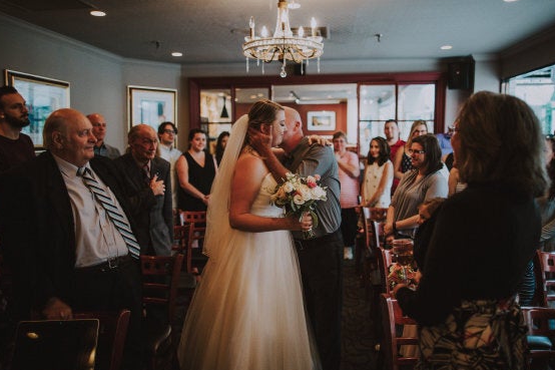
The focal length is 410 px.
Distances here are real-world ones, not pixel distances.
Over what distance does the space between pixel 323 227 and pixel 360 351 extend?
133 centimetres

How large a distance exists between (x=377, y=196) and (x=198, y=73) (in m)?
5.15

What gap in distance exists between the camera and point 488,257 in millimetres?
1246

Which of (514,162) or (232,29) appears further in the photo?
(232,29)

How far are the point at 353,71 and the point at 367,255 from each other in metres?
5.26

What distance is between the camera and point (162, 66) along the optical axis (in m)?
8.37

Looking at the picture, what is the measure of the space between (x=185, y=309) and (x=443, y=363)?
3.20 meters

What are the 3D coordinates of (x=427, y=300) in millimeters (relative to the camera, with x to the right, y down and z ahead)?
(491, 377, 1325)

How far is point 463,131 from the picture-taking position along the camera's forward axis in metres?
1.32

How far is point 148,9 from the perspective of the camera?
4901 mm

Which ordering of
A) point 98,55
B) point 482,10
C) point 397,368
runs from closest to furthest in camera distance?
1. point 397,368
2. point 482,10
3. point 98,55

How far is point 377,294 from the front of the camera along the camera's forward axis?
3396 mm

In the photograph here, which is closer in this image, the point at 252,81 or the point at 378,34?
the point at 378,34

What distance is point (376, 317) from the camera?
3.41 m

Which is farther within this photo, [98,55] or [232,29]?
[98,55]

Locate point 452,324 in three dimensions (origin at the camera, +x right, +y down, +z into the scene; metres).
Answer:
(0.59, 0.47, 1.37)

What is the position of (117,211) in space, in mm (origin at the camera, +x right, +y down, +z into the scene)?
(-865, 141, 2226)

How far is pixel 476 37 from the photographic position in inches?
248

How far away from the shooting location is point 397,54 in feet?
25.2

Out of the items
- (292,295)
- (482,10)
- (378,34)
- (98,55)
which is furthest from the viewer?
(98,55)

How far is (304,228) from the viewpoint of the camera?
7.32 feet

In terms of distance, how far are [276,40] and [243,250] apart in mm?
2528

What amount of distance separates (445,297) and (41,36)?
659cm
